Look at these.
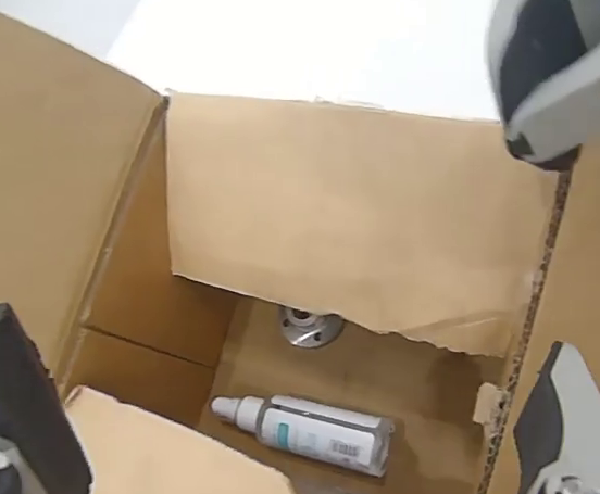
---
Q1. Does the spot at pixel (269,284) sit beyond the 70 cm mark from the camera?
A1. no

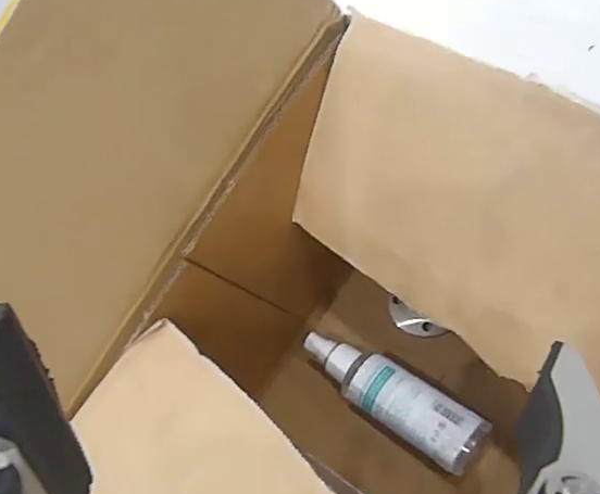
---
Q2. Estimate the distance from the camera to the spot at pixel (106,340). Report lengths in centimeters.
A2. 28.4 cm

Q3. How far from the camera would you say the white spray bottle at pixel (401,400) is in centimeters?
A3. 31.3 cm

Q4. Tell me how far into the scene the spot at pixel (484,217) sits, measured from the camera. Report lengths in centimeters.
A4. 24.7 cm

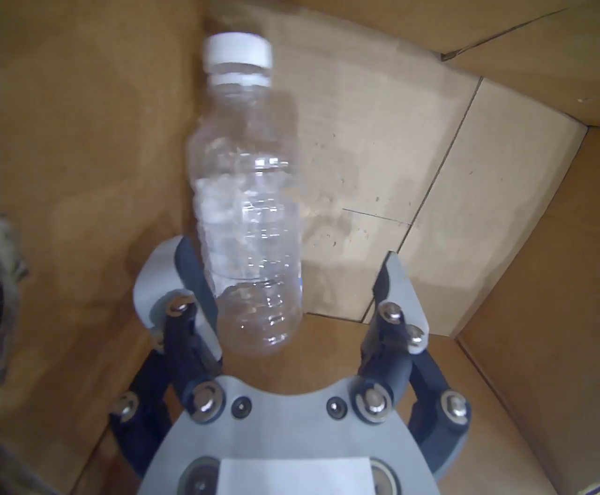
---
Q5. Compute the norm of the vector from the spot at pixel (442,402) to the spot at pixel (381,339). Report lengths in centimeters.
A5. 2.5 cm

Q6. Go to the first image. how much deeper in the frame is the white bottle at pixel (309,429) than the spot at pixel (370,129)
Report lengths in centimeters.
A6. 6.6 cm

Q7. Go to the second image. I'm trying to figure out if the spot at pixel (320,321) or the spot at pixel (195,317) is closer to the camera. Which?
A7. the spot at pixel (195,317)

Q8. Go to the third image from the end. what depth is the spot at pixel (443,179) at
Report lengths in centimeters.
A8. 27.4 cm

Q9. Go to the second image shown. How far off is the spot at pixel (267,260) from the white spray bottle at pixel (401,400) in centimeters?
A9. 12.2 cm

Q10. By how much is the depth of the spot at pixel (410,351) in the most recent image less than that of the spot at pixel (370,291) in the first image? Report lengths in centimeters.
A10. 22.3 cm

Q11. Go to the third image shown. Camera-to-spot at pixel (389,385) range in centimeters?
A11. 6.6 cm

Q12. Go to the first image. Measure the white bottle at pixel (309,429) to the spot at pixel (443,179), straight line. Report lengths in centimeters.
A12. 19.3 cm

